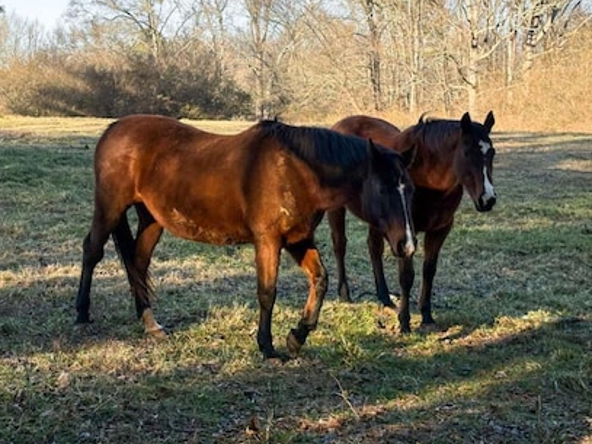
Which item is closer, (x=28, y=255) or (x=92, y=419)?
(x=92, y=419)

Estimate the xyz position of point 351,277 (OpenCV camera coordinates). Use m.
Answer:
(0.61, 0.60, 8.38)

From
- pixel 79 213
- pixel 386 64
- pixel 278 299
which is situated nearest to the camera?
pixel 278 299

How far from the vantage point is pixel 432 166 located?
6305 millimetres

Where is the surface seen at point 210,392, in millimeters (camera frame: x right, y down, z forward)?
(-531, 1045, 4681)

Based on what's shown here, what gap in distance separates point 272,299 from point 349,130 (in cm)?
292

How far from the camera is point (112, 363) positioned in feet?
16.3

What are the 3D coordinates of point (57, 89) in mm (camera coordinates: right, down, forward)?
(-10971, -6076, 33729)

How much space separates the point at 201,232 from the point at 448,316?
247cm

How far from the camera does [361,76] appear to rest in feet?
125

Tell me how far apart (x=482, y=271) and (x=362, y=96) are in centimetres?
3061

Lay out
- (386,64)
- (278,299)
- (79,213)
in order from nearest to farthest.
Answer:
1. (278,299)
2. (79,213)
3. (386,64)

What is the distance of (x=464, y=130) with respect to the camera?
6.09 m

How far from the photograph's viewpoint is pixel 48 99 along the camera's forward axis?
111ft

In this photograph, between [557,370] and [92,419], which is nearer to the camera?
[92,419]

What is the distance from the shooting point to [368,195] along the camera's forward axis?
5222 millimetres

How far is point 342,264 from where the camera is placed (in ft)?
24.6

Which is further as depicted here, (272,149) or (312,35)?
(312,35)

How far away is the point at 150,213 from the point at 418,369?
2380 millimetres

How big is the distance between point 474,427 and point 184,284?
358cm

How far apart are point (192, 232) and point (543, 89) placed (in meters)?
27.9

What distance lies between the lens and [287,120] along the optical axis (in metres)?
41.4

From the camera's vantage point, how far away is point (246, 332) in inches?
233
